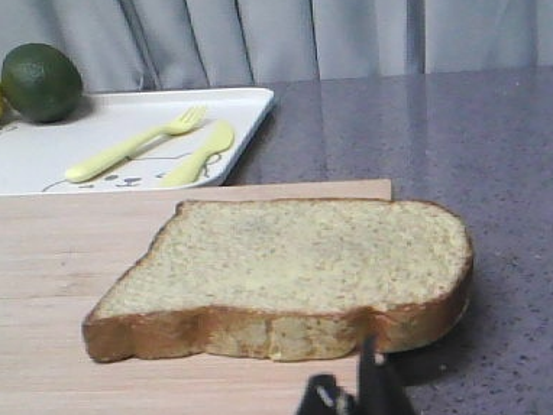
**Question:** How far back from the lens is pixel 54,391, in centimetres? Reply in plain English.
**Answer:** Measured from the camera, pixel 54,391 is 25.7 cm away.

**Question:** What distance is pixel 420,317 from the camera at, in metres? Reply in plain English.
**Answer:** Pixel 420,317 lies at roughly 0.246 m from the camera.

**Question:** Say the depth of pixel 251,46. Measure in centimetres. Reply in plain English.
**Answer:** Pixel 251,46 has a depth from the camera of 76.2 cm.

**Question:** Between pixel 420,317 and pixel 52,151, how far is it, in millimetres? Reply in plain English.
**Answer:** The Euclidean distance from pixel 52,151 to pixel 420,317 measures 418 mm.

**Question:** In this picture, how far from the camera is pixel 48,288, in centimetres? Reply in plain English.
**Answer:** From the lens, pixel 48,288 is about 33.4 cm away.

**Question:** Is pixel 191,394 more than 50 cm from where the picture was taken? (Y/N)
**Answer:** N

